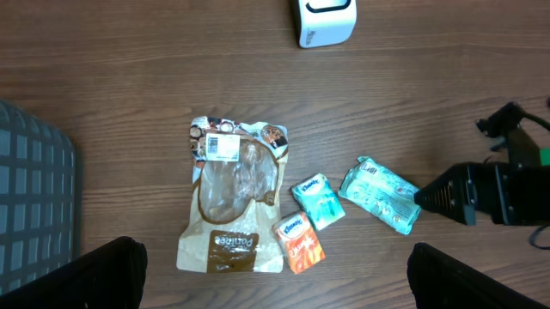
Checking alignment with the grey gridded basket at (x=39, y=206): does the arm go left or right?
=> Left
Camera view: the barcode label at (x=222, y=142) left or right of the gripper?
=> Left
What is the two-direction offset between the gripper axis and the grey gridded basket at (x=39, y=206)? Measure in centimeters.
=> 26.0 centimetres to the left / 11.2 centimetres down
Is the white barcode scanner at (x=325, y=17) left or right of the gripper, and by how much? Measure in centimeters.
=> 7.3 centimetres to the right
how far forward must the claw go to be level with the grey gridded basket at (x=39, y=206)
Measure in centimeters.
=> 17.6 centimetres
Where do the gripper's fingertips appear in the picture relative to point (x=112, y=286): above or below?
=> Above
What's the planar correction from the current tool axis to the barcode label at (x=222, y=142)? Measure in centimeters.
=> 8.0 centimetres to the left / 9.2 centimetres down
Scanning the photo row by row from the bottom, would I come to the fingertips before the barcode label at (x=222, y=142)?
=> Yes
